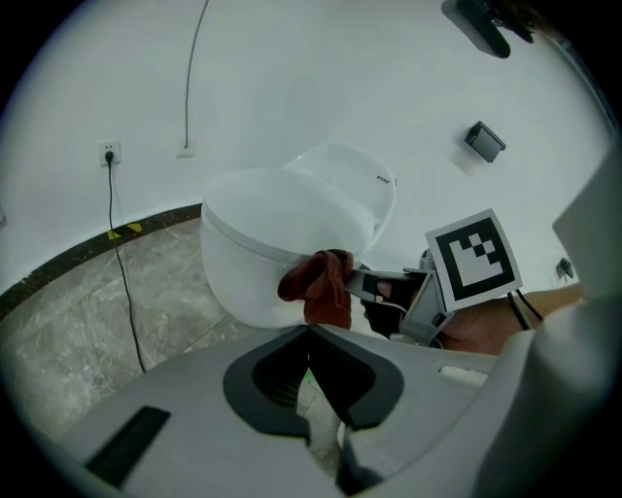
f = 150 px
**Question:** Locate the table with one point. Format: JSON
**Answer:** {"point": null}

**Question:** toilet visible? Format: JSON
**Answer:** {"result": true}

